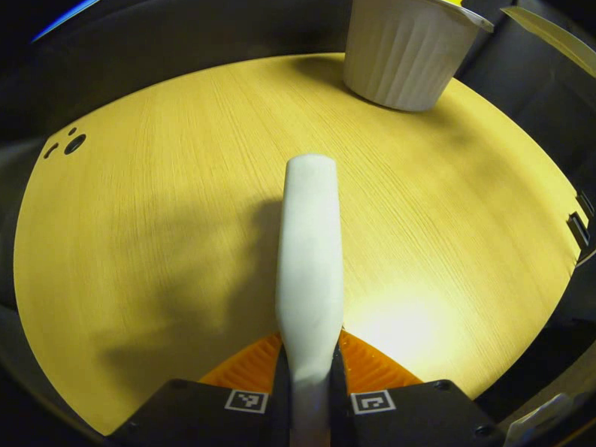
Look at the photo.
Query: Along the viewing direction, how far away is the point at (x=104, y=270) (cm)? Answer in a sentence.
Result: The distance from the camera to the point at (x=104, y=270) is 16.8 centimeters.
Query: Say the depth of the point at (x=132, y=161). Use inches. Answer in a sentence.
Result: Looking through the camera, the point at (x=132, y=161) is about 8.7 inches away.
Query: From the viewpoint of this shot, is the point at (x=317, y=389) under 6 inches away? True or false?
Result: true
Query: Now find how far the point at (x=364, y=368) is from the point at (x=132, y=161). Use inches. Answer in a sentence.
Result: The direct distance between the point at (x=132, y=161) and the point at (x=364, y=368) works out to 11.9 inches.
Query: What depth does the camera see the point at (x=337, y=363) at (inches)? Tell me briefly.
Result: The depth of the point at (x=337, y=363) is 3.8 inches.
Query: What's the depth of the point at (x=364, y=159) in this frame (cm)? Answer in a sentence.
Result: Looking through the camera, the point at (x=364, y=159) is about 24.2 centimeters away.
